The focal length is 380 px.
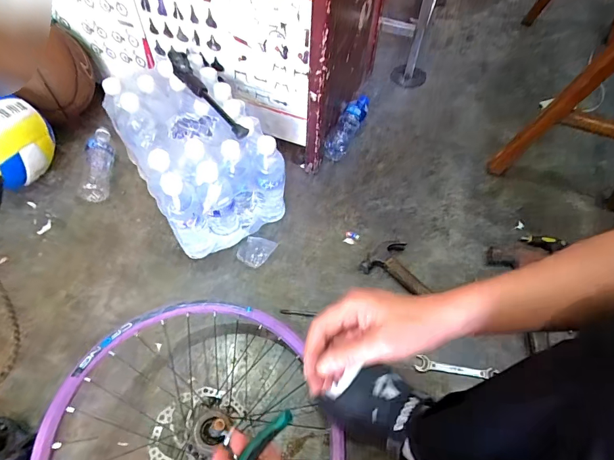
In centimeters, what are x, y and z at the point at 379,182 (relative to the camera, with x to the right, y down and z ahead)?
(17.8, -11.7, 92.7)

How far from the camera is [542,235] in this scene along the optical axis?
0.837 meters

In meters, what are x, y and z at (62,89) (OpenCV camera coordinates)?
(-0.575, -0.330, 0.892)

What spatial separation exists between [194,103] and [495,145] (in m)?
0.805

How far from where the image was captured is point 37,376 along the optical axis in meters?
0.683

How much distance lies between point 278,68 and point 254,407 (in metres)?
0.661

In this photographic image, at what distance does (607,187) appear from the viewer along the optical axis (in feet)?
3.178

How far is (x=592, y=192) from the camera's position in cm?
97.0

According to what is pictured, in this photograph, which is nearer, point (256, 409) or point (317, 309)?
point (256, 409)

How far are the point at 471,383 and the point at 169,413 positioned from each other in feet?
1.669

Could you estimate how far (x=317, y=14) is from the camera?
2.035 ft

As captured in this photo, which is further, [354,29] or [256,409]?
[354,29]

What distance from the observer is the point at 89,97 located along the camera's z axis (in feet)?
3.103

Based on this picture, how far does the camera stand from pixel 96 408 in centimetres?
62.6

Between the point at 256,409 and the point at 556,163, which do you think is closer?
the point at 256,409

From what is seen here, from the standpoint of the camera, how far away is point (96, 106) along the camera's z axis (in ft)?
3.162

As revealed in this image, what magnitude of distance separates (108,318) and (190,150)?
1.172ft

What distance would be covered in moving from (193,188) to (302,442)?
457mm

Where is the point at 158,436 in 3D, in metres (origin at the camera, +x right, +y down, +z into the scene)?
(-0.219, 0.304, 0.556)

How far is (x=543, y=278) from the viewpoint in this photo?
348 millimetres

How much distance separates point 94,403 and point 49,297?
9.67 inches

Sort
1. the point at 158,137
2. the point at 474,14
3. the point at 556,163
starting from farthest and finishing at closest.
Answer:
1. the point at 474,14
2. the point at 556,163
3. the point at 158,137

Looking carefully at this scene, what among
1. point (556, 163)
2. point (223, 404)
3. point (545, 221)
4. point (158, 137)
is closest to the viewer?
point (223, 404)
